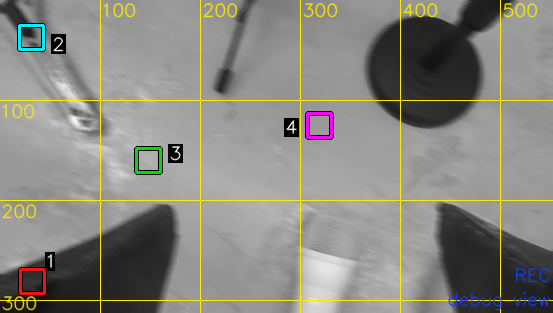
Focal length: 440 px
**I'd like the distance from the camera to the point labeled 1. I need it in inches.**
3.3 in

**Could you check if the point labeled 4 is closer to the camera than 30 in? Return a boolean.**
True

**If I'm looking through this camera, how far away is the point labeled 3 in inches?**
15.3 in

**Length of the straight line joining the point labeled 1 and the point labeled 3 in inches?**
12.3 in

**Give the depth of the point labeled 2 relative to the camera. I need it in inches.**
15.4 in

